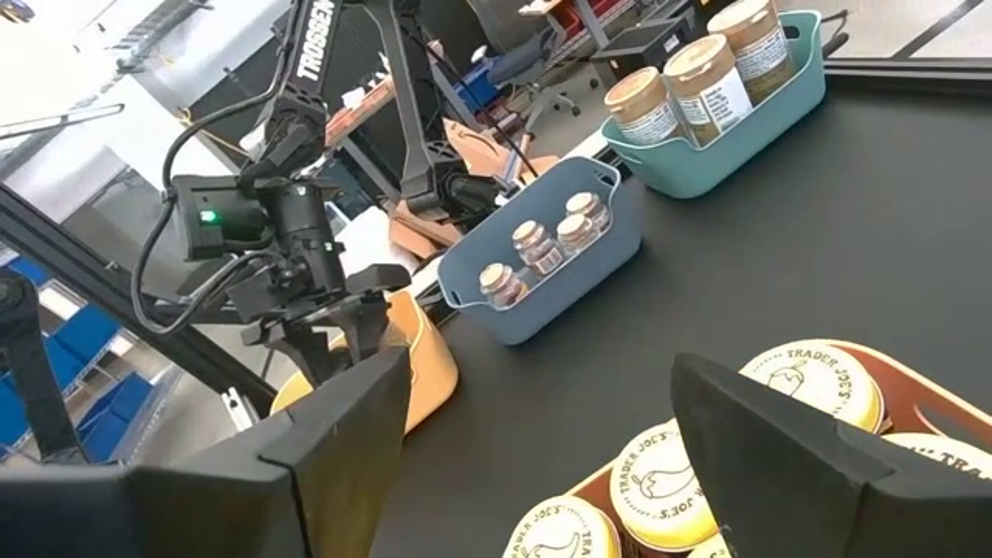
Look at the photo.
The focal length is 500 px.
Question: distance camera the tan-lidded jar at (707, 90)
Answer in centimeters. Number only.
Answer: 45.6

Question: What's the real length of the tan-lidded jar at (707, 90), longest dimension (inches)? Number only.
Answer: 3.4

